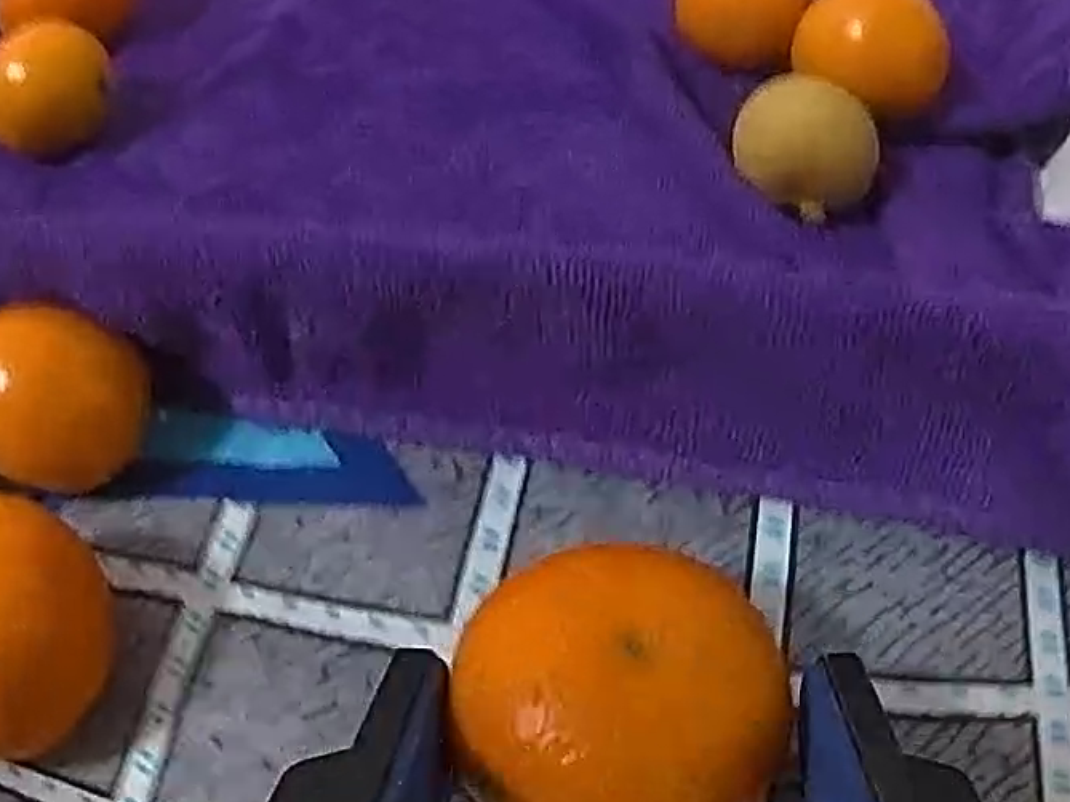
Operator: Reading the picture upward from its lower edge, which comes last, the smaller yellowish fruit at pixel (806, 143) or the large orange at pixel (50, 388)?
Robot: The smaller yellowish fruit.
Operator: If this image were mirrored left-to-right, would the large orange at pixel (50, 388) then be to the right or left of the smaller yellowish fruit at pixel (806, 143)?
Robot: Right.
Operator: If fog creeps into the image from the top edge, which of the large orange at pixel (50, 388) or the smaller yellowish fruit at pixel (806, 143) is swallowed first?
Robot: The smaller yellowish fruit.
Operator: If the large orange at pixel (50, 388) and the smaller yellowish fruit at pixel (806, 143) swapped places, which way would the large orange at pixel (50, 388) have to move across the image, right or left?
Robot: Right.
